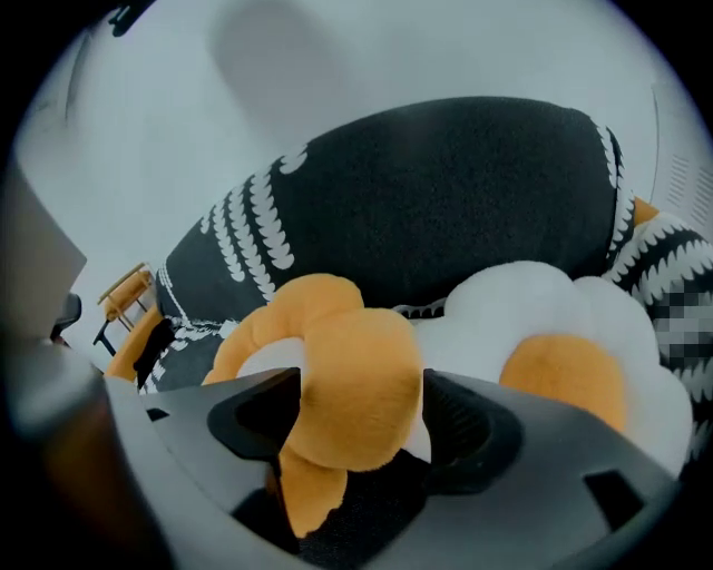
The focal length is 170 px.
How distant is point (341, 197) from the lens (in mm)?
194

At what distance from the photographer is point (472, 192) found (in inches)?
6.06

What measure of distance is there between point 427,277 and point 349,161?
0.174 metres

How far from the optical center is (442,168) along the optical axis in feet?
0.502

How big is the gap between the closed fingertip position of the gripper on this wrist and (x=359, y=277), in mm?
145

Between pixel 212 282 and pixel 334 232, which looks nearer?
pixel 334 232

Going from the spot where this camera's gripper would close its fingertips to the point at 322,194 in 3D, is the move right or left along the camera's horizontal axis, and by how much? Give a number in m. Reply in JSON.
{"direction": "left", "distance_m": 0.044}

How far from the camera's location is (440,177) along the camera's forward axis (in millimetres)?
158

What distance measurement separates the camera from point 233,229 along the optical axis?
25.6cm

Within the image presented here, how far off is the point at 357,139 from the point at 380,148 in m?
0.031

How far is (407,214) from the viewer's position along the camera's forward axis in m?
0.184

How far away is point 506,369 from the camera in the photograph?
0.375ft

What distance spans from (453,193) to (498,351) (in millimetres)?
168

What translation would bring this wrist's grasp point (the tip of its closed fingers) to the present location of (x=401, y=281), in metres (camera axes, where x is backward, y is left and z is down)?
(-0.119, -0.060, -0.061)

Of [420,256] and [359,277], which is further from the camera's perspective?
[359,277]

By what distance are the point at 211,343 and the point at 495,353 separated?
655mm

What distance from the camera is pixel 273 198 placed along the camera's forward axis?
215 millimetres

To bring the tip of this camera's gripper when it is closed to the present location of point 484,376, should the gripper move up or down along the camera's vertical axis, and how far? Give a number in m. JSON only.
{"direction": "down", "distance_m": 0.024}

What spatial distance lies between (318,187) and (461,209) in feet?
0.576

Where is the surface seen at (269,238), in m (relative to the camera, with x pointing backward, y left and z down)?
(-0.243, 0.148, -0.076)

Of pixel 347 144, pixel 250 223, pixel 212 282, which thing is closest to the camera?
pixel 347 144

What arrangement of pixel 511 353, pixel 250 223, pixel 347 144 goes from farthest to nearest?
pixel 250 223 → pixel 347 144 → pixel 511 353

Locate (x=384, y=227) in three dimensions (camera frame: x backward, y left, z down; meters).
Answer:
(-0.197, -0.027, -0.071)

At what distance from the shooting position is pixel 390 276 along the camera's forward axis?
0.738ft

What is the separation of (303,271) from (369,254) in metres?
0.107

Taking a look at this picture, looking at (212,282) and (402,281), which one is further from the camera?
(212,282)

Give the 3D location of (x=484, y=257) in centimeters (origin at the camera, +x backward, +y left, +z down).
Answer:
(-17.9, -14.8, -3.5)
